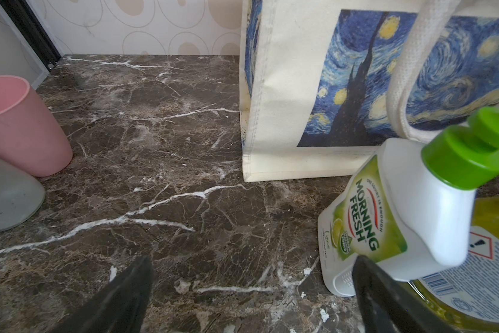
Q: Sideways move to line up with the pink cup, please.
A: Maybe 25.4cm to the left.
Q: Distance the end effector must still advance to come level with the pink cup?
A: 14.0cm.
